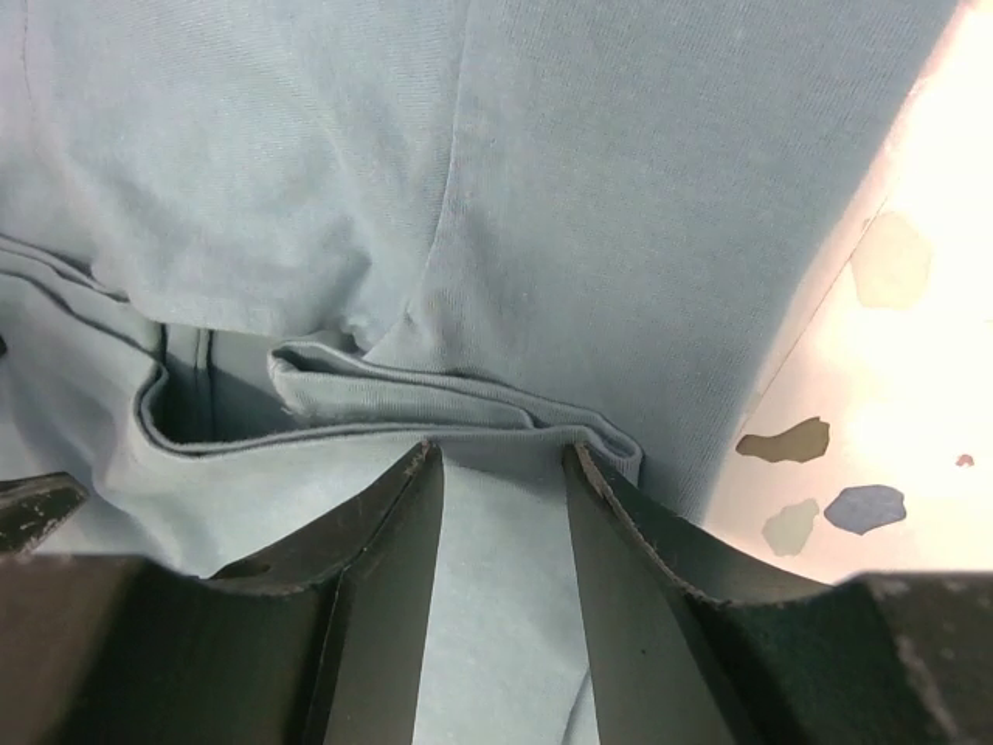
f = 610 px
(1) tool tip to the cloth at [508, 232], distance please
No need to be exact. Say it as you would aloud.
Solution: five centimetres
